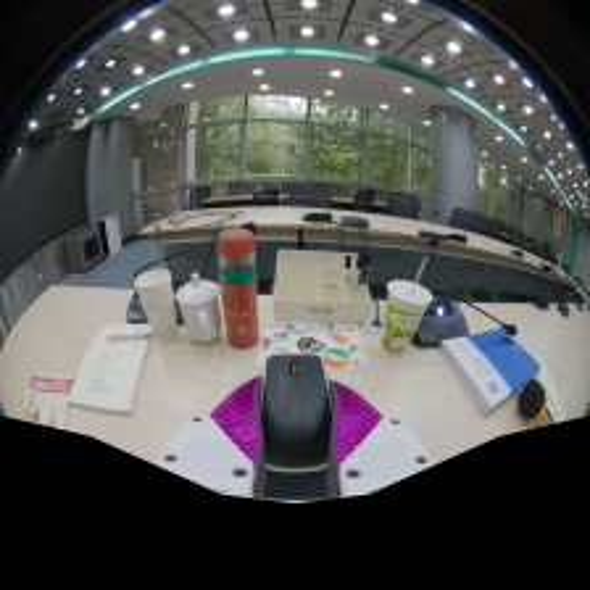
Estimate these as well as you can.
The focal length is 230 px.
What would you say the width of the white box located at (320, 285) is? 22.1 centimeters
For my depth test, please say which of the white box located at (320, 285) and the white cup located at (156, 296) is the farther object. the white box
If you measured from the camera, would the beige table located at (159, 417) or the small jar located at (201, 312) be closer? the beige table
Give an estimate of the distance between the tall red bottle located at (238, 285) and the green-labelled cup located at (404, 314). 29.3 centimeters
